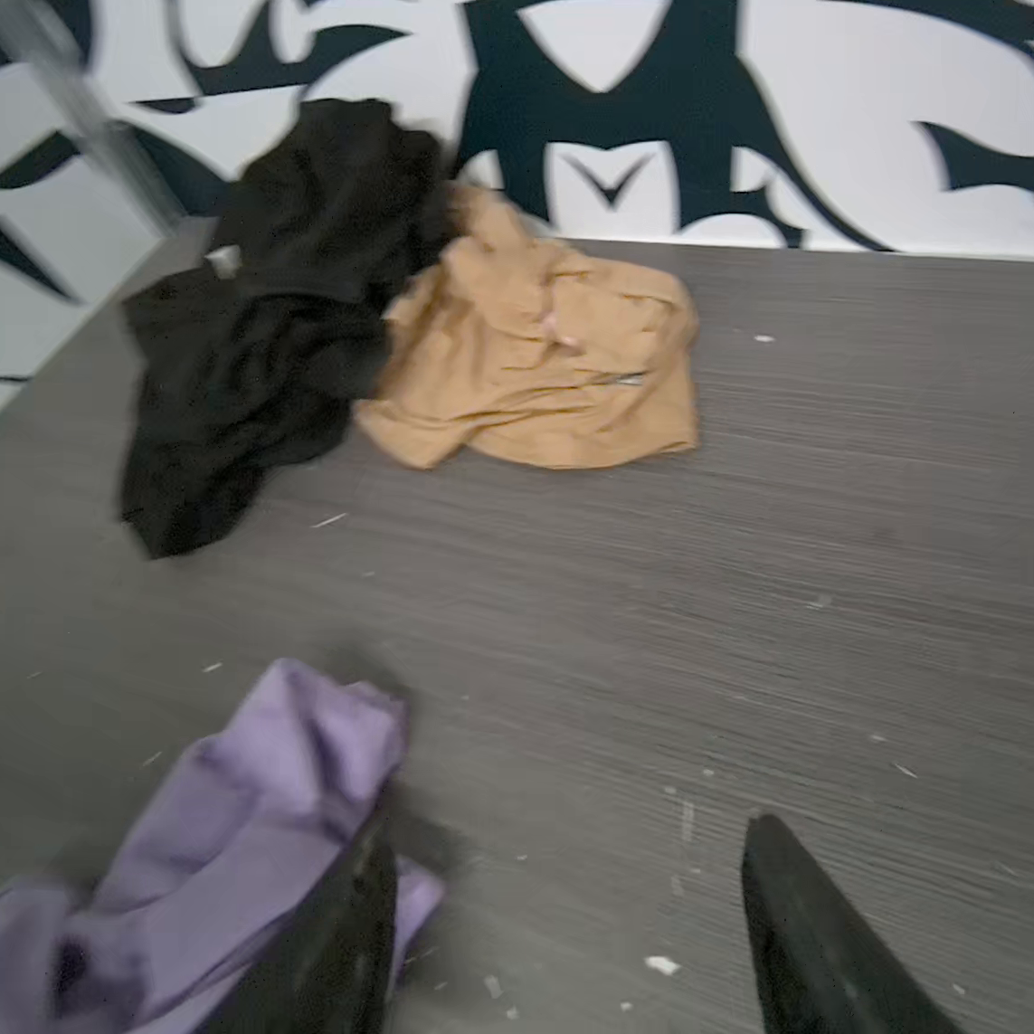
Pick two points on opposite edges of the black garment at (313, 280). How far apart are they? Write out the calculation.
Real span ≈ 38.3 cm
Endpoints: (121, 494), (438, 143)
Apparent span = sqrt((438 - 121)^2 + (494 - 143)^2) = 473 px
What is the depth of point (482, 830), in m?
0.320
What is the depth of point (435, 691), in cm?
36.6
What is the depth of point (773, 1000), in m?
0.083
